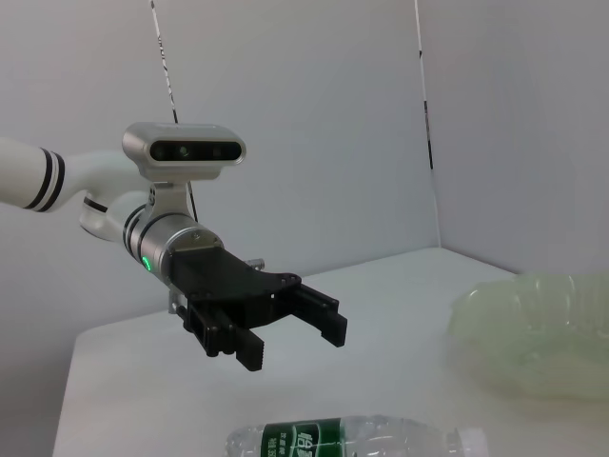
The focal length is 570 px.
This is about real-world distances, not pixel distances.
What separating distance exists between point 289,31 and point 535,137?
1.203ft

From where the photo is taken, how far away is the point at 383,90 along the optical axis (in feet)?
2.908

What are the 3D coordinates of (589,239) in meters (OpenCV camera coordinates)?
(0.316, 0.011, 0.659)

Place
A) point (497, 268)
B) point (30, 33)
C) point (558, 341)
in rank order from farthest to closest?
point (497, 268), point (30, 33), point (558, 341)

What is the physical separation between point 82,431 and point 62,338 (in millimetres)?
311

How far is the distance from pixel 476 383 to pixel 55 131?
59.7 centimetres

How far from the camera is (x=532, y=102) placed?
0.691 m

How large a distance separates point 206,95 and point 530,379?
0.553 metres

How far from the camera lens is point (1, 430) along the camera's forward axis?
81.8cm

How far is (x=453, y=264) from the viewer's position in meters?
0.890

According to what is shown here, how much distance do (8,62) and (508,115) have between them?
63.1 cm

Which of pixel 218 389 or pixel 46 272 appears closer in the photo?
pixel 218 389

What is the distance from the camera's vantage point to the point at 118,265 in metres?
0.831

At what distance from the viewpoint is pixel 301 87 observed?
0.846 metres

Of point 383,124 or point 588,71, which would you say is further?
point 383,124

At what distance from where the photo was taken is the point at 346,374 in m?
0.586

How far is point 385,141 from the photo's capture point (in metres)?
0.907

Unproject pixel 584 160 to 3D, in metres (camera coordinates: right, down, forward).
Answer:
(0.300, -0.076, 0.638)

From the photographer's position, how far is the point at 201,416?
0.543 meters

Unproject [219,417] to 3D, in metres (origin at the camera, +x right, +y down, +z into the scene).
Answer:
(-0.084, 0.174, 0.536)

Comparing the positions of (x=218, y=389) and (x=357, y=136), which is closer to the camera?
(x=218, y=389)

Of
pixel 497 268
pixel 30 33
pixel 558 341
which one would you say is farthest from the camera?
pixel 497 268

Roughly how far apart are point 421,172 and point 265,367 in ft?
1.498
